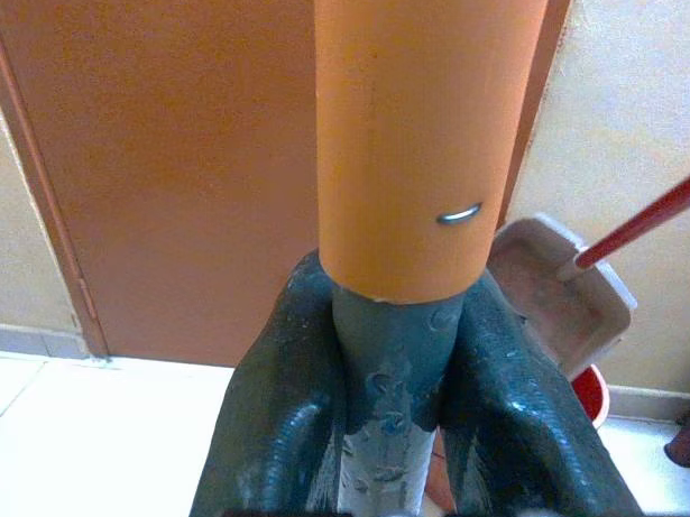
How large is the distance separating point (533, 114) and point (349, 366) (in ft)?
2.240

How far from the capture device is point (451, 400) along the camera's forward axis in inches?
2.81

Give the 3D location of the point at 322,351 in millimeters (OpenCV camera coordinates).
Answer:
(-3, 13, 66)

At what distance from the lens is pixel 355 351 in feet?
0.225

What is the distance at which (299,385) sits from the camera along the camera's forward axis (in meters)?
0.061

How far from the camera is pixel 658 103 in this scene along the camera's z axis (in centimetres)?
66.4

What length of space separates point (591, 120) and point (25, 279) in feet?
3.513

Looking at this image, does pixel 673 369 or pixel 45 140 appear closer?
pixel 45 140

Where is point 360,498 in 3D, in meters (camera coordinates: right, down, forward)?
(0.003, 0.049, 0.094)

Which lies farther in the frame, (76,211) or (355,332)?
(76,211)

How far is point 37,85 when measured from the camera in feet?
2.266

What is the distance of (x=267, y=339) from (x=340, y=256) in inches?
0.71

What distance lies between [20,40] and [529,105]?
73.6cm

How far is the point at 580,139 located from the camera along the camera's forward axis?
70.1 cm

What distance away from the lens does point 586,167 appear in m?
0.729

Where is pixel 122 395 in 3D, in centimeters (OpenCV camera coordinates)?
(-47.6, 29.3, 97.9)

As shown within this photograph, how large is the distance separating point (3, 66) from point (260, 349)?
83.5cm

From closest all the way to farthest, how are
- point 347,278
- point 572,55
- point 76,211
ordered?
1. point 347,278
2. point 572,55
3. point 76,211

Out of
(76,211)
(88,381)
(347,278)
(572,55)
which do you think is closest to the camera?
(347,278)

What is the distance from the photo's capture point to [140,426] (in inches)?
36.52

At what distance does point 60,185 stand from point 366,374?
880 mm

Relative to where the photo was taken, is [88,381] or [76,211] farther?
[88,381]

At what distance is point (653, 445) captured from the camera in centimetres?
93.8
